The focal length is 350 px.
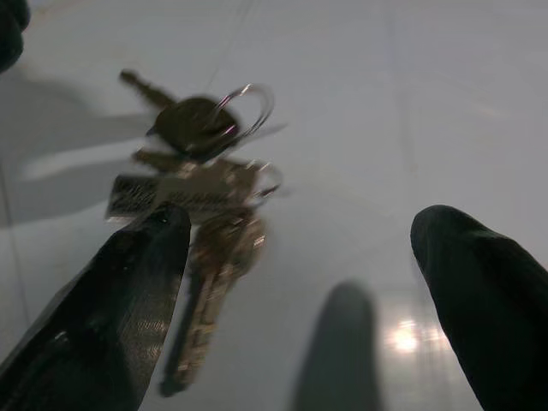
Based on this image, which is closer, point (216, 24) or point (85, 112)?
point (85, 112)

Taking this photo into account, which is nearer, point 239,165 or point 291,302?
point 291,302

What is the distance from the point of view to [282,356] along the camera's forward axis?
96mm

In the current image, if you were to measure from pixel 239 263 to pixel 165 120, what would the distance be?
67 millimetres

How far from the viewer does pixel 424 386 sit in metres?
0.096

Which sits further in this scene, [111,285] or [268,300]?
[268,300]

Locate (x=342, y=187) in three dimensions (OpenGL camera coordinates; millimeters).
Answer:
(28, 6, -139)

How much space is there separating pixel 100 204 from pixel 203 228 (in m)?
0.037

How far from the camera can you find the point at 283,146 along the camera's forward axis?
0.489ft

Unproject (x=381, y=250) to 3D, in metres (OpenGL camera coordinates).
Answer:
(0.039, -0.018, -0.122)

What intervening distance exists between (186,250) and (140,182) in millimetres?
42

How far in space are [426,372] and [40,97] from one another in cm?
17.9

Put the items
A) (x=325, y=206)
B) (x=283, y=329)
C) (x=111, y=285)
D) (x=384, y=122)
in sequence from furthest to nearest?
(x=384, y=122), (x=325, y=206), (x=283, y=329), (x=111, y=285)

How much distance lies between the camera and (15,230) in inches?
4.32

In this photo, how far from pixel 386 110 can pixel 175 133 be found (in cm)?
10.9

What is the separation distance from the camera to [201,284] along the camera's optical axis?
10.9 centimetres

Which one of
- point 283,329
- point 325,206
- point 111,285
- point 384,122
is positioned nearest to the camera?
point 111,285

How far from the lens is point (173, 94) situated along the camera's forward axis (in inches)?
6.35

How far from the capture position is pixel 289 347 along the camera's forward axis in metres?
0.097

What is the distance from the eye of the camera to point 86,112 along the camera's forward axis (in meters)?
0.146

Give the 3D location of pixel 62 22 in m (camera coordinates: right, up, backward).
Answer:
(-0.114, 0.096, -0.184)

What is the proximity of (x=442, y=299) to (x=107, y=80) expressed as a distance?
16.3 centimetres

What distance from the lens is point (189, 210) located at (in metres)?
0.124
